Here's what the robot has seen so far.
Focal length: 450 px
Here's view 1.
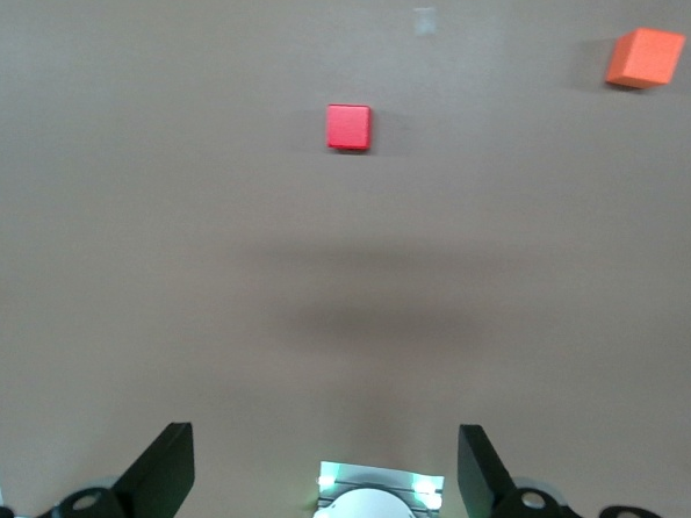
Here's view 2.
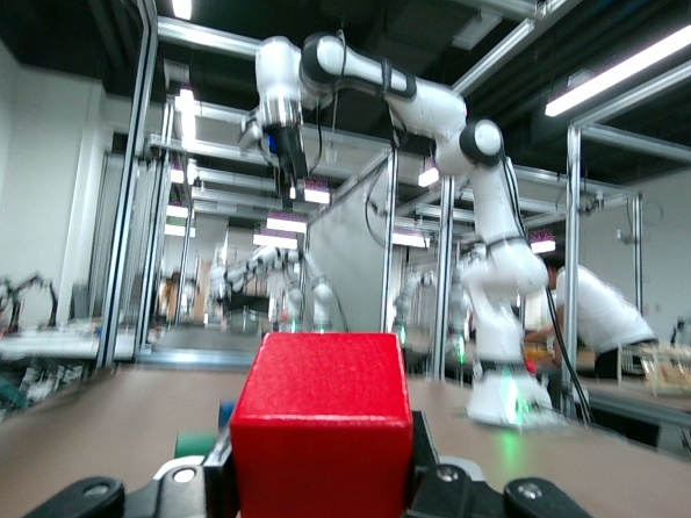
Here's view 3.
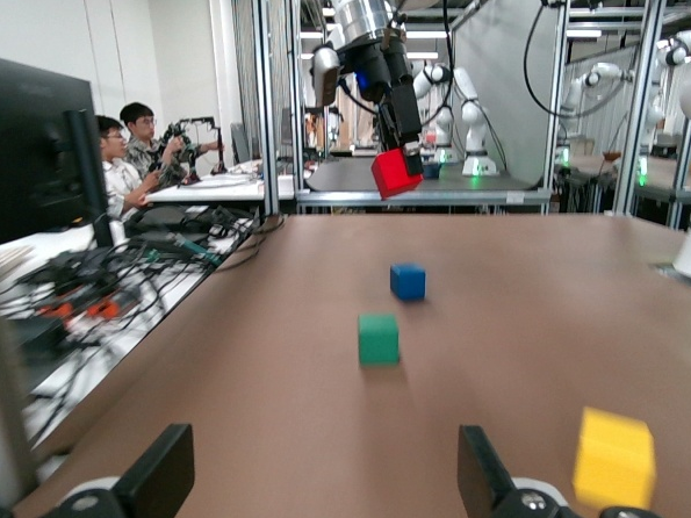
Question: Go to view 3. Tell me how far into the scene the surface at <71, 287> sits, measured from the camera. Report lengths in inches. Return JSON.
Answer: {"answer_in": 31.2}

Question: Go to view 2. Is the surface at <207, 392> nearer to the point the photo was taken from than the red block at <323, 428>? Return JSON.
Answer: {"answer": false}

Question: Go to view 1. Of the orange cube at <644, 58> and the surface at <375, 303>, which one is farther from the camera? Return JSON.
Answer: {"answer": "surface at <375, 303>"}

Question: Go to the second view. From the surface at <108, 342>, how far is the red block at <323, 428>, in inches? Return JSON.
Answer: {"answer_in": 63.6}

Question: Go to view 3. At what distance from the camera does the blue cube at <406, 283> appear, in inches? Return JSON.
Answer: {"answer_in": 31.1}

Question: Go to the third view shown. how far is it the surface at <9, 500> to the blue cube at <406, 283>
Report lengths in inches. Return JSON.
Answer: {"answer_in": 23.3}

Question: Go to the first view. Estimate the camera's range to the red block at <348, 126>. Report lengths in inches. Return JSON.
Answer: {"answer_in": 20.9}

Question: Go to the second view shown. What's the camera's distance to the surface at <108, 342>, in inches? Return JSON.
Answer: {"answer_in": 59.4}

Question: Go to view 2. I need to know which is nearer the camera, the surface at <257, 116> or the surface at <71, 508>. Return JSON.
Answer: {"answer": "surface at <71, 508>"}

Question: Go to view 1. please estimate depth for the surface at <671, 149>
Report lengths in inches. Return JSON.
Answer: {"answer_in": 21.1}

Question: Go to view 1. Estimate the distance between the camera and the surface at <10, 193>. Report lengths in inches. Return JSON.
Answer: {"answer_in": 25.9}

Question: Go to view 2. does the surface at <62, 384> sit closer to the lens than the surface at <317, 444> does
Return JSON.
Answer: {"answer": false}

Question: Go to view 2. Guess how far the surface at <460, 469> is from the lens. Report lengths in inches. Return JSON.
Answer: {"answer_in": 4.6}

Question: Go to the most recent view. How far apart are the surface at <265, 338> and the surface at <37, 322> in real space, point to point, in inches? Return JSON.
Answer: {"answer_in": 12.7}

